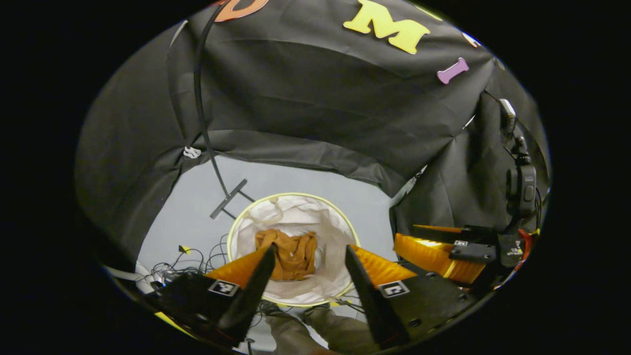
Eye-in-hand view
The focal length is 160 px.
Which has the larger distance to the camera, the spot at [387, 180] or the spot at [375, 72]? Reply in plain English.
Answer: The spot at [387, 180] is the farther one.
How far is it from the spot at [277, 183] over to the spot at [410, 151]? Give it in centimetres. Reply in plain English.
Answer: It's about 79.2 centimeters.
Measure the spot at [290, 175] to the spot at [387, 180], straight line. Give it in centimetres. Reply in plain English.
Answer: Estimated: 61.2 centimeters.
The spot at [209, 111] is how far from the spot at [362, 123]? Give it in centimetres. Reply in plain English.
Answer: Around 76.7 centimeters, point to point.
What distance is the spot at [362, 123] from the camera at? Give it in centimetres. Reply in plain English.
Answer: 67.3 centimeters from the camera.
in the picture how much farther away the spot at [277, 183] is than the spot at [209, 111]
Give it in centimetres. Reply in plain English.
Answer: The spot at [277, 183] is 28.2 centimeters farther back.
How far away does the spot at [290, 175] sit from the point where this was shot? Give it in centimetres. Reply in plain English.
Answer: Estimated at 93.6 centimeters.
